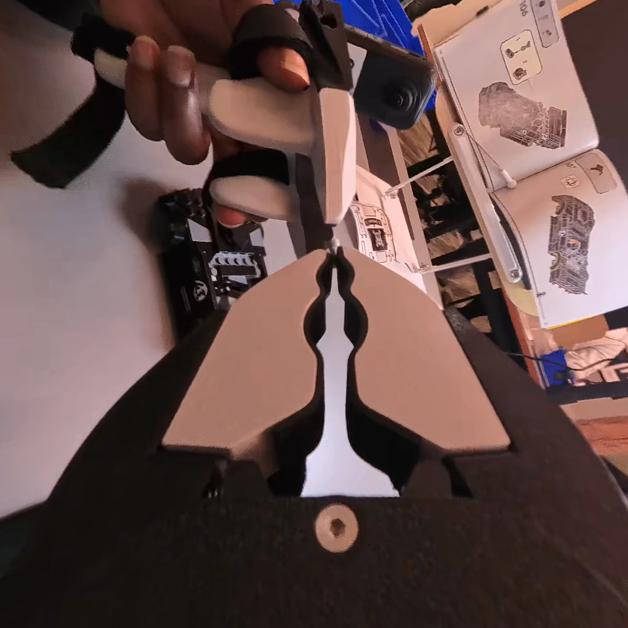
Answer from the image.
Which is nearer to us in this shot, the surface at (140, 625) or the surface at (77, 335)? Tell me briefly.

I'd say the surface at (140, 625).

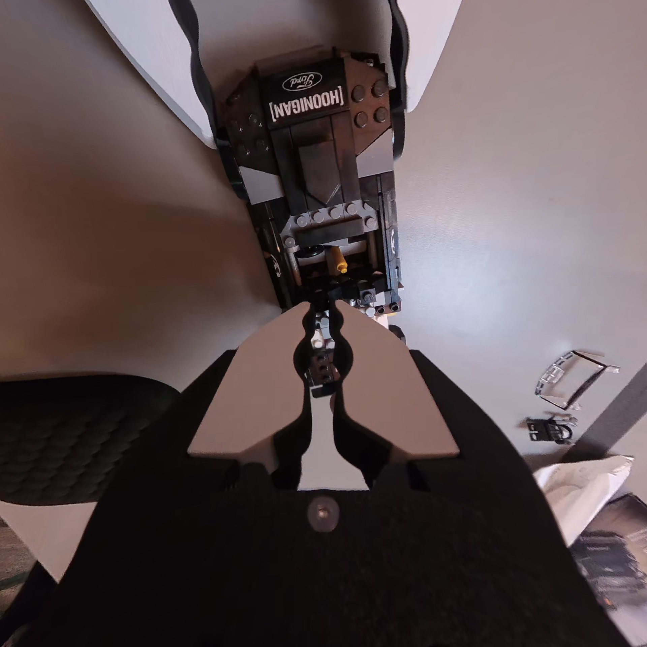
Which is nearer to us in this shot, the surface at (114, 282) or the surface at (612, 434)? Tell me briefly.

I'd say the surface at (114, 282).

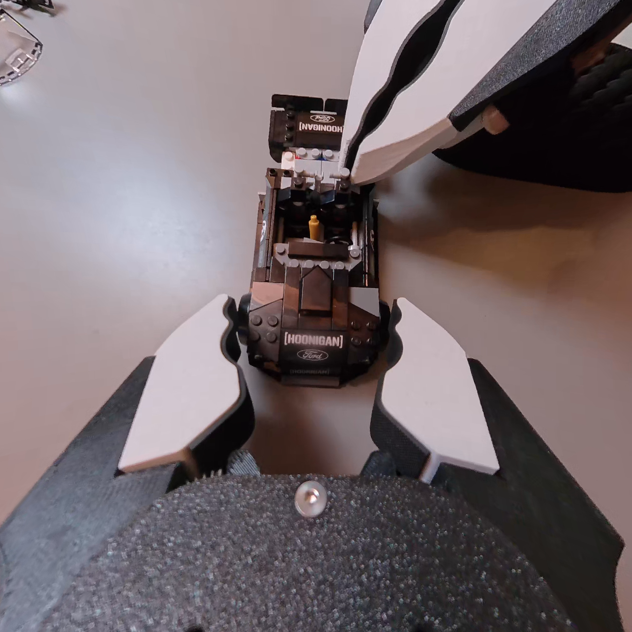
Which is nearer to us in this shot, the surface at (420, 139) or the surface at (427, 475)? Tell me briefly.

I'd say the surface at (427, 475).

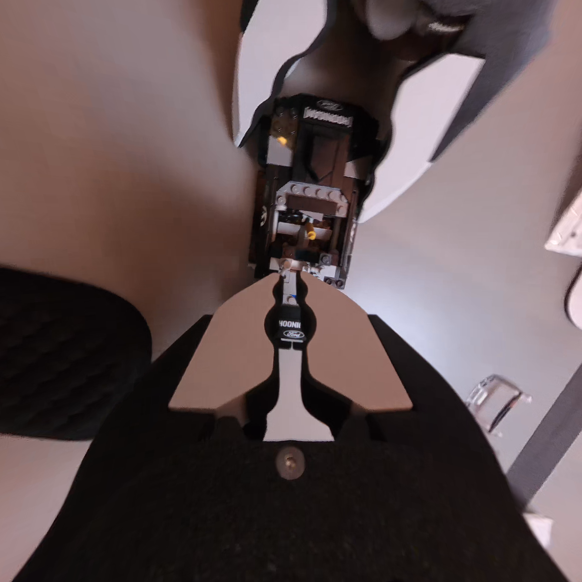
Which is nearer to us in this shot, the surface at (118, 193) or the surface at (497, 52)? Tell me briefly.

I'd say the surface at (497, 52).

